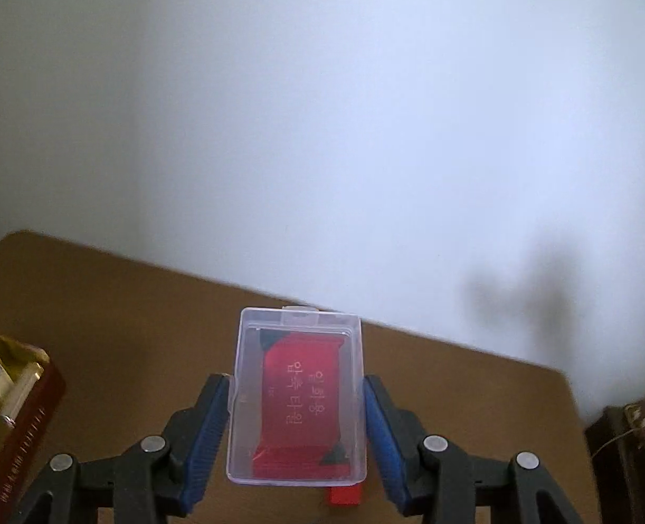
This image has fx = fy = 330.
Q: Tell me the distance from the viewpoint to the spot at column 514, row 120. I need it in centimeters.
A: 34.3 cm.
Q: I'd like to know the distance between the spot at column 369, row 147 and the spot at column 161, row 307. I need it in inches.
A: 15.7 in.
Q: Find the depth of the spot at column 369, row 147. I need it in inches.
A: 15.5 in.
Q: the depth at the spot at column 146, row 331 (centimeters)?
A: 43.4 cm.
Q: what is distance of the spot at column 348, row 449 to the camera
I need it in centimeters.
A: 9.9 cm.
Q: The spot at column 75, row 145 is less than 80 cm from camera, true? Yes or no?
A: Yes.
